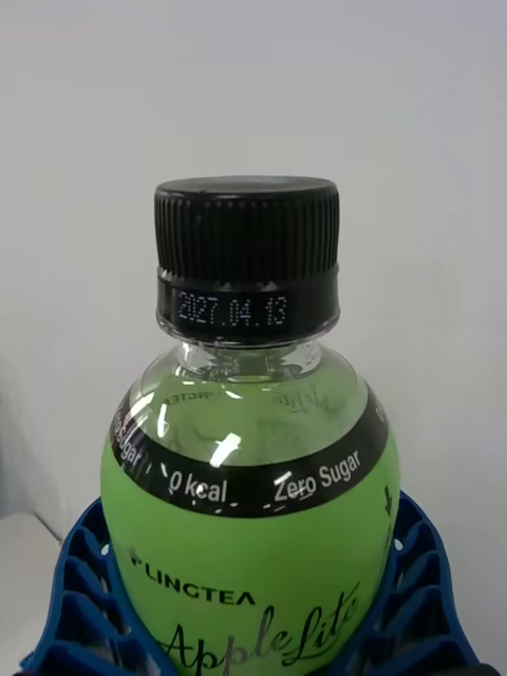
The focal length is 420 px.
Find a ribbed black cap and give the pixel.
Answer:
(247,259)

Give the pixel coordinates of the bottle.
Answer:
(249,508)

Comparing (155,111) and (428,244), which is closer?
(428,244)

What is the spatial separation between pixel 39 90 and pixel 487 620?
493 mm

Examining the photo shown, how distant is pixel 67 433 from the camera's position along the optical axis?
47.4 cm

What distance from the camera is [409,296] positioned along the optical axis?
0.739 feet

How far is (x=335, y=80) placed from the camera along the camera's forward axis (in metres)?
0.216

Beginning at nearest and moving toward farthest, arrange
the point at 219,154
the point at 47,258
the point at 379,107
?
the point at 379,107 → the point at 219,154 → the point at 47,258

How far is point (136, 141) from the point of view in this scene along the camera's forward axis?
0.973ft

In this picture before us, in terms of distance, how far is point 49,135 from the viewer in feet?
1.122

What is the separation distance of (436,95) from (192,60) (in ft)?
0.490

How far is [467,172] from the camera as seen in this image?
0.642 ft

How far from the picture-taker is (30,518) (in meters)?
0.697

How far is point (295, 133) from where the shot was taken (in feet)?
0.771

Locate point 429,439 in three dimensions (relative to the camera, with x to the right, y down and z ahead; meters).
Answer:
(0.105, 0.058, 0.240)

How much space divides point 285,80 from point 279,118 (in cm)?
1.9

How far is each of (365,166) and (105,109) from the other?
20.2 cm

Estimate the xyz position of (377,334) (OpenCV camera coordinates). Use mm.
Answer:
(74, -4, 240)

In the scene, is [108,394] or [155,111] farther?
[108,394]
